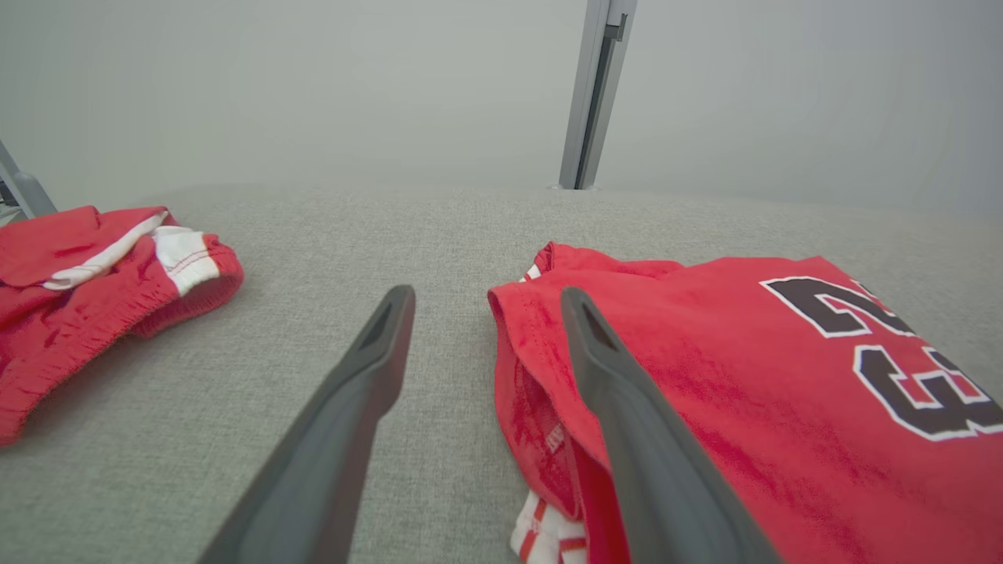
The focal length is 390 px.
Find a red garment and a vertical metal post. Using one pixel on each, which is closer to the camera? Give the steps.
Red garment: pixel (848, 428), depth ≈ 13.3 cm
Vertical metal post: pixel (600, 48), depth ≈ 55.7 cm
Compare the depths: 13.3 < 55.7
Closer to the camera: red garment
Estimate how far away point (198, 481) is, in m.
0.148
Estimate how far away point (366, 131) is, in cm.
62.0
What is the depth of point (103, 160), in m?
0.645
